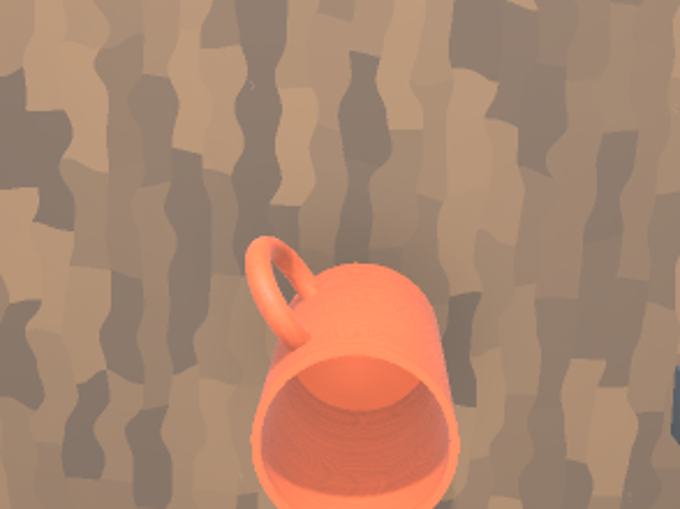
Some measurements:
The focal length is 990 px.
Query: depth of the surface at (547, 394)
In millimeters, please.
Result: 465
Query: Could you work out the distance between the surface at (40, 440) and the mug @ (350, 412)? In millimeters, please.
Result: 149
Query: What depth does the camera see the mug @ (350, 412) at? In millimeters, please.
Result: 463
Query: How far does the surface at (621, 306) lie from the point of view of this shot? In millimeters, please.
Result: 453
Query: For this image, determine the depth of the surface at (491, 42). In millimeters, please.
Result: 426
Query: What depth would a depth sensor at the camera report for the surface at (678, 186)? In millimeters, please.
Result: 439
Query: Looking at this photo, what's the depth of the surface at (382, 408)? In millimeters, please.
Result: 465
